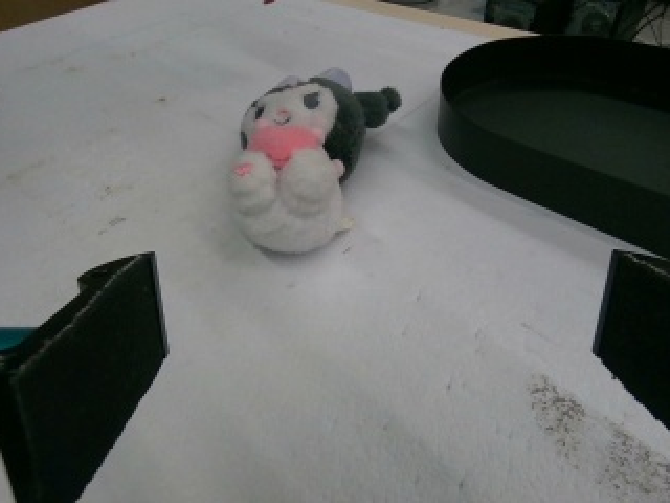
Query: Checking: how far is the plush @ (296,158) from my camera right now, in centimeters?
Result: 18.7 cm.
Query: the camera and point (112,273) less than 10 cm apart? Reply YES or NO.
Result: YES.
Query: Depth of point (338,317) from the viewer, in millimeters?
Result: 191 mm.
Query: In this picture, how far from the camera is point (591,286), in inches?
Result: 7.7 in.
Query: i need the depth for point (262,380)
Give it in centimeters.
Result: 17.1 cm.
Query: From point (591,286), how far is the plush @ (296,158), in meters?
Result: 0.137 m.
